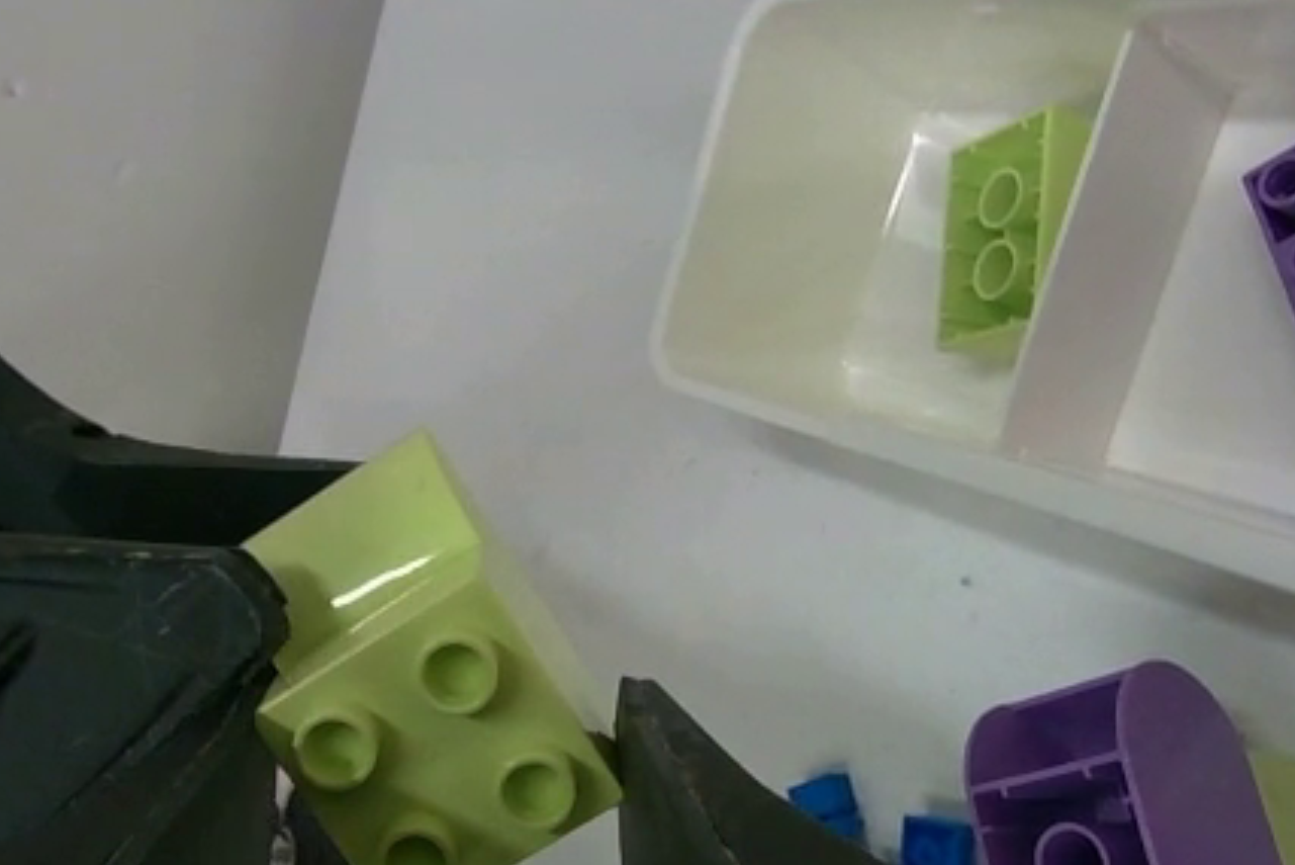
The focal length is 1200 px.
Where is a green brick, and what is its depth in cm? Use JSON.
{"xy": [1014, 177], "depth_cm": 25.9}
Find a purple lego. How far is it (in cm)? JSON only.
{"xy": [1114, 802], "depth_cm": 19.6}
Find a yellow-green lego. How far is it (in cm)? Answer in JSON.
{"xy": [429, 717], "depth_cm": 13.4}
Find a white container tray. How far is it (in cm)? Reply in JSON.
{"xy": [1163, 420], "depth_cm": 24.6}
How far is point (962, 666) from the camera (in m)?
0.287
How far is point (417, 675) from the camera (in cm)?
13.1
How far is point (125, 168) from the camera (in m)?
0.677
